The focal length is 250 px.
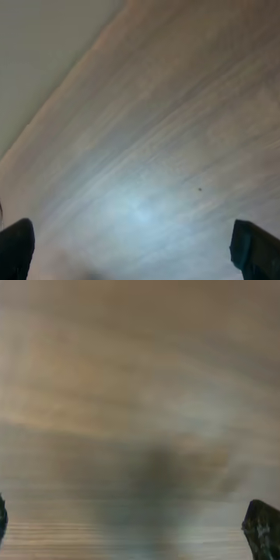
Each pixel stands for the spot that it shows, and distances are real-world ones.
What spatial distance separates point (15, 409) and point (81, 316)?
0.137m

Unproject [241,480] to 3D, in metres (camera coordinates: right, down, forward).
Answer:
(0.187, 0.111, 0.473)

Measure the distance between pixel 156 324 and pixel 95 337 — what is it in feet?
0.300

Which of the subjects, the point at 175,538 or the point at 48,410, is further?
the point at 175,538

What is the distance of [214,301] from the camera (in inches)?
15.38

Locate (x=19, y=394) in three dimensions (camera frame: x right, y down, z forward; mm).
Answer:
(-139, -29, 283)

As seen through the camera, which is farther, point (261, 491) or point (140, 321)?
point (261, 491)

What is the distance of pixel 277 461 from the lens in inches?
20.25

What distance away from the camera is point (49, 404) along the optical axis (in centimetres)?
30.0

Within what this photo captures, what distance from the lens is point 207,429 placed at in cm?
41.9

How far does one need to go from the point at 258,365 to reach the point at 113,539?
1.239ft

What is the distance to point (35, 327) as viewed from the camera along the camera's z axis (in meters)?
0.282

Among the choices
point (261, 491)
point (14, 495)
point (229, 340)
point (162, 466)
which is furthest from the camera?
point (261, 491)

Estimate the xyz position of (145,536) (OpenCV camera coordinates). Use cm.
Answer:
(0.7, 18.0, 39.0)

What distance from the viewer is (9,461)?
0.288 meters

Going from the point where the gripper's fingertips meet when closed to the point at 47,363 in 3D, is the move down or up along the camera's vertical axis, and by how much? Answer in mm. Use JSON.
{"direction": "up", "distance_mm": 101}

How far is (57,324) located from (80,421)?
0.120 meters

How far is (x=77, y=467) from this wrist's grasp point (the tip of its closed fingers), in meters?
0.245

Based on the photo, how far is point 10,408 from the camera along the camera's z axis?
11.06 inches

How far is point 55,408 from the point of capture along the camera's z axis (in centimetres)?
30.4

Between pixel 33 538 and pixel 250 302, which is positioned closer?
pixel 33 538

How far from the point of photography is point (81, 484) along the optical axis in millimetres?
332

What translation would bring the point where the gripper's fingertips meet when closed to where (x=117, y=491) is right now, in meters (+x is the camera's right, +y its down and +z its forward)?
(-0.027, 0.067, 0.263)

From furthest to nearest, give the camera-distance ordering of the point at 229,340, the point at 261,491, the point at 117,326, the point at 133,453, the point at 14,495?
the point at 261,491 → the point at 229,340 → the point at 133,453 → the point at 117,326 → the point at 14,495

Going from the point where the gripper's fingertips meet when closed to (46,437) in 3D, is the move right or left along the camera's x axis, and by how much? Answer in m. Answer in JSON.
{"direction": "left", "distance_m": 0.109}

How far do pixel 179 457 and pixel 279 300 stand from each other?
0.333m

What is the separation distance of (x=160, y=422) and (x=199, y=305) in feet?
0.602
